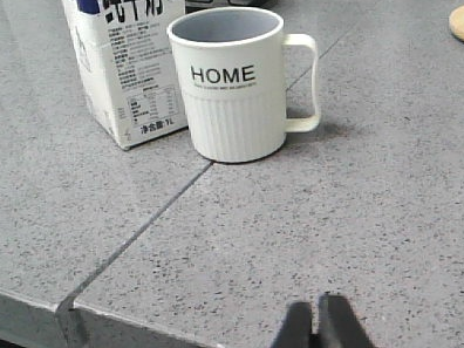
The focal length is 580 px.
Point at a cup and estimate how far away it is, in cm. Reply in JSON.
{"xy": [229, 59], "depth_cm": 38.9}
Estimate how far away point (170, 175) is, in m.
0.431
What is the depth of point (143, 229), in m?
0.379
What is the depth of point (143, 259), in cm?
35.3
